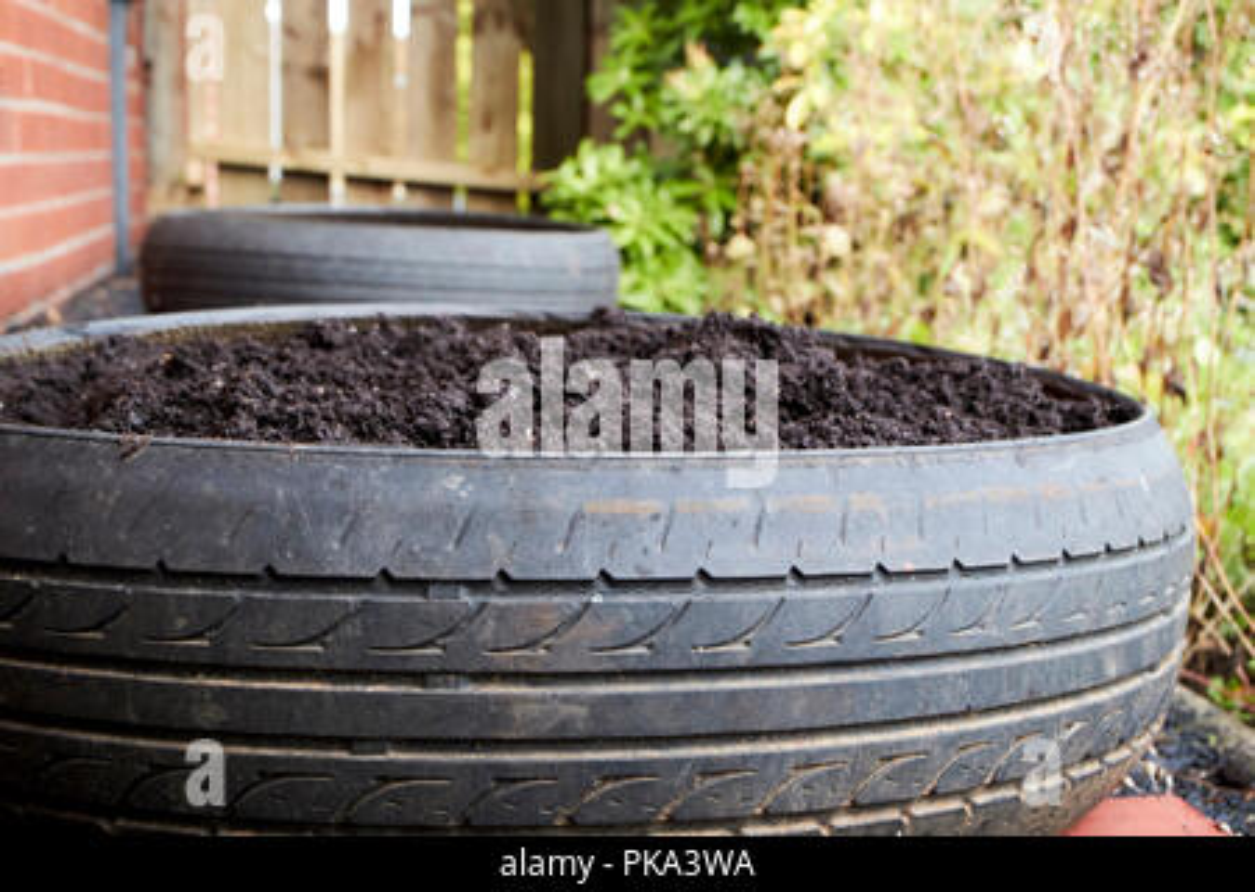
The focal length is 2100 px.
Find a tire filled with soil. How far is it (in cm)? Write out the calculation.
Position in the image: (375, 260)
Edge pixels: (140, 255), (614, 266)
Apparent span = √((614 − 140)² + (266 − 255)²) = 474 px
Real span ≈ 61.0 cm
Distance from the camera = focal length × real span / apparent span = 2100 × 61.0 / 474 = 270.3 cm
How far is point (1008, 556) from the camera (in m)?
1.492
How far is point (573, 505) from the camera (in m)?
1.426
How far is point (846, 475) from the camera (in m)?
1.475
